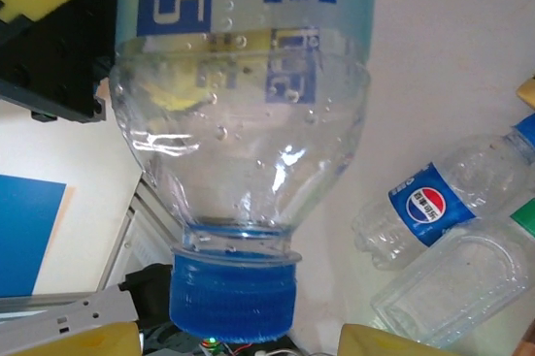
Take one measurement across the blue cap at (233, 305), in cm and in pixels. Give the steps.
Real size: about 2.1 cm
Edge pixels: (233, 342), (235, 252)
Size in pixels = sqrt((235 - 233)^2 + (342 - 252)^2) = 90 px
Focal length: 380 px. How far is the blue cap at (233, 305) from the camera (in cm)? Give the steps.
Depth = focal length * real size / size in pixels = 380 * 2.1 / 90 = 8.9 cm
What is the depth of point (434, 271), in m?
0.268
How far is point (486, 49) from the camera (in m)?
0.314
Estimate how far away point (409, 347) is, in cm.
7.7
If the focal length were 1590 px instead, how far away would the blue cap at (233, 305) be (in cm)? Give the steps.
Depth = focal length * real size / size in pixels = 1590 * 2.1 / 90 = 37.1 cm
